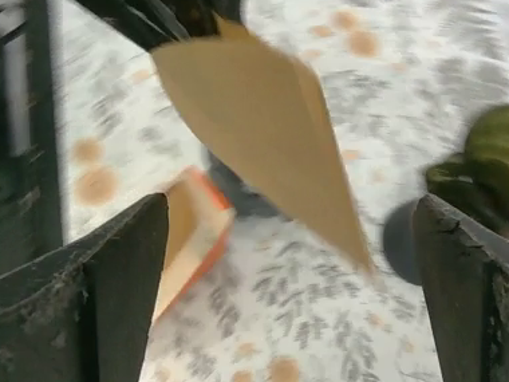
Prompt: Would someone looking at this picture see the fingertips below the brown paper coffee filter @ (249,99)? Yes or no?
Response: yes

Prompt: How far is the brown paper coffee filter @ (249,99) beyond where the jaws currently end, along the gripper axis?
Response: 1.0 in

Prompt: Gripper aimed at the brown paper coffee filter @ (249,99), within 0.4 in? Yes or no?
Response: no

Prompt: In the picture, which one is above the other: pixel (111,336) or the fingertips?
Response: the fingertips

